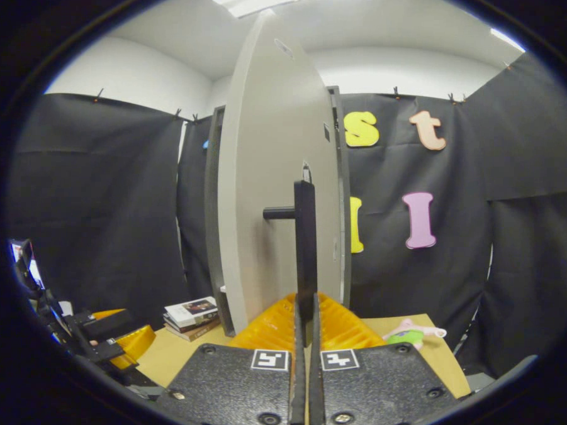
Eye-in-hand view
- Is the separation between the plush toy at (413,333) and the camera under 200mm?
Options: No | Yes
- No
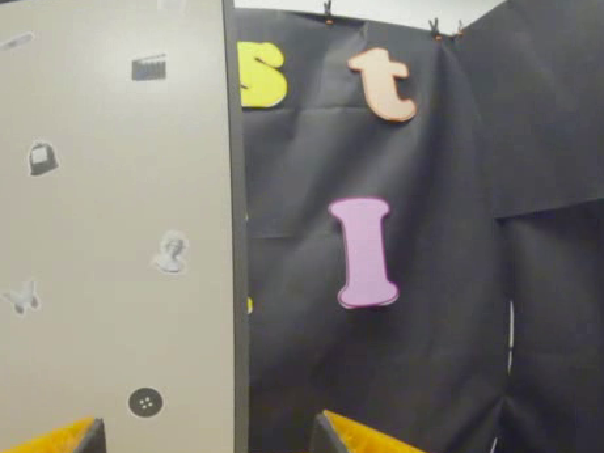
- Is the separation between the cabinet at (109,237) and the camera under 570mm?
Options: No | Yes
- Yes
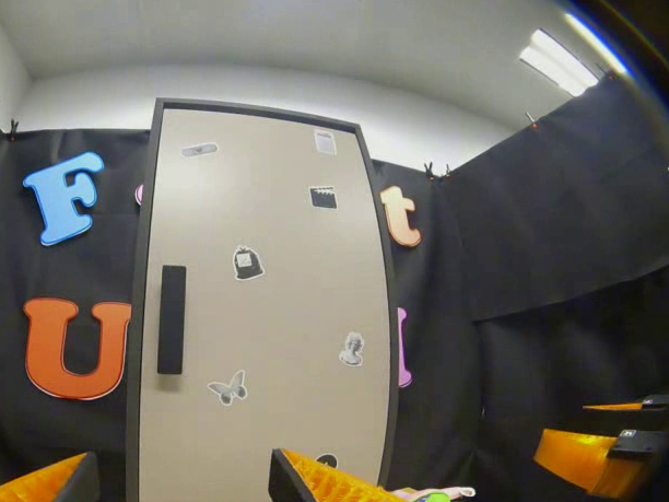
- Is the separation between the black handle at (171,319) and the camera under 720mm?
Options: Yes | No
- Yes
